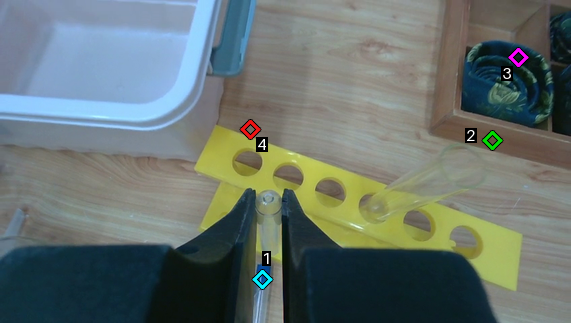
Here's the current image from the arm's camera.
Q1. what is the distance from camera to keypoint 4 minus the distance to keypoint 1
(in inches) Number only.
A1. 2.3

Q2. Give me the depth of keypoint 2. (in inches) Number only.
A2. 11.5

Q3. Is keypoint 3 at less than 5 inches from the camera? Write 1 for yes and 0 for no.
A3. 0

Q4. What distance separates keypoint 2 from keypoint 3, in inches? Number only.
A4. 3.4

